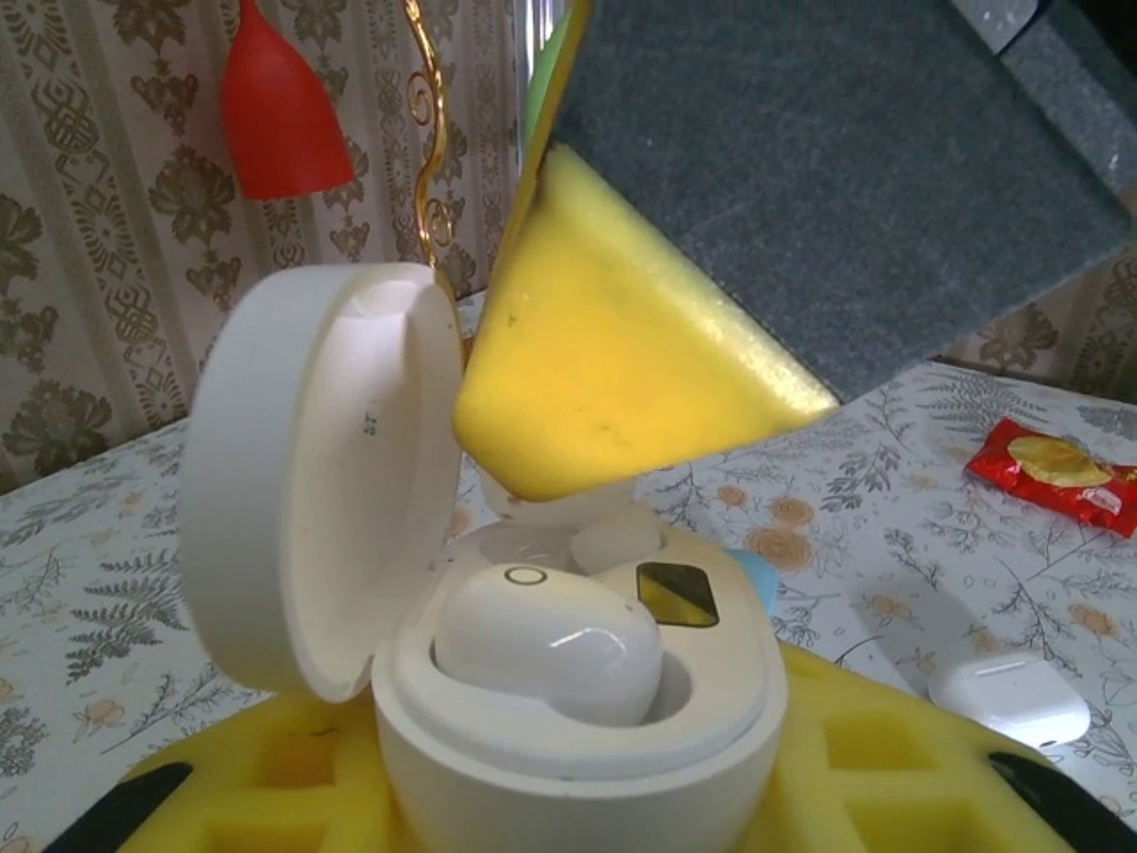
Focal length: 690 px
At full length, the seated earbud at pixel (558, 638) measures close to 2.0 cm.
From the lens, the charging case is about 5.9 cm away.
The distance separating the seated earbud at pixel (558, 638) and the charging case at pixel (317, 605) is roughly 2.1 cm.
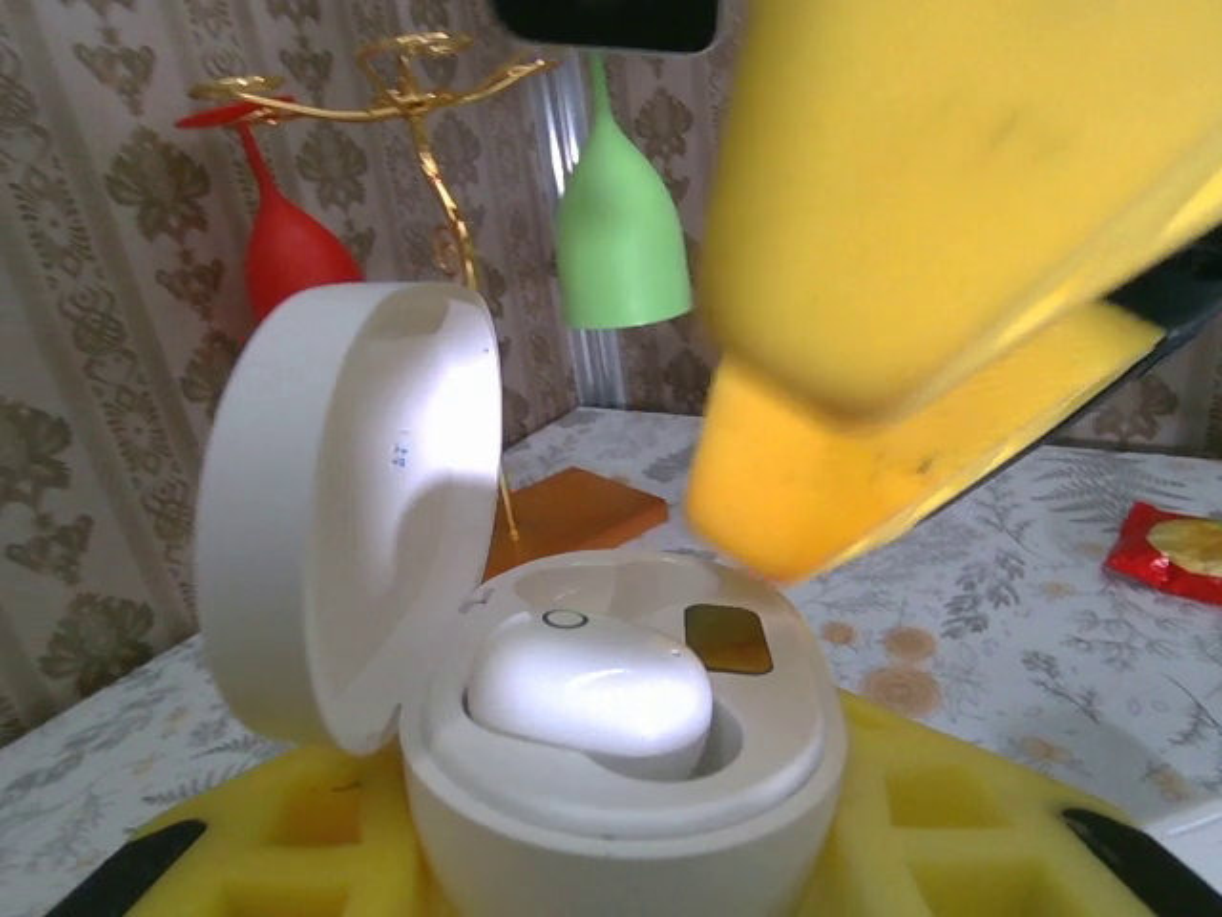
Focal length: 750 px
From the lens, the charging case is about 6.0 cm away.
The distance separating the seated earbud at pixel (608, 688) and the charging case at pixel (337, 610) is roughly 2.3 cm.
